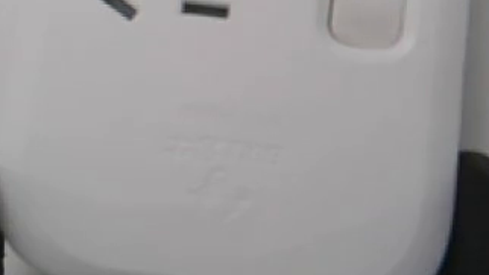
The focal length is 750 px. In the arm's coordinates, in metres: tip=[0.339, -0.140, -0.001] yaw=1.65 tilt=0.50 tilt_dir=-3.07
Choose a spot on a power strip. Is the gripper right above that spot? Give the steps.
Power strip: at (236, 104)
Where the gripper would land: (226, 238)
Gap right in the image ≈ 0.001 m
Gap up in the image ≈ 0.020 m
Image right, in the arm's axes = (cos(yaw), sin(yaw)) = (cos(1.65), sin(1.65)) = (-0.079, 0.997)
Image up, in the arm's axes = (-sin(yaw), cos(yaw)) = (-0.997, -0.079)
Move = gap right × image right + gap up × image up = 0.001 × (-0.079, 0.997) + 0.020 × (-0.997, -0.079) = (-0.020, -0.001) m
Target = tip + move = (0.339, -0.140) + (-0.020, -0.001) = (0.319, -0.141) m
Length of the move = √((-0.020)² + (-0.001)²) = 0.02002 m
Lined up (within 0.02 m)? 0.02002 ≥ 0.02, so no
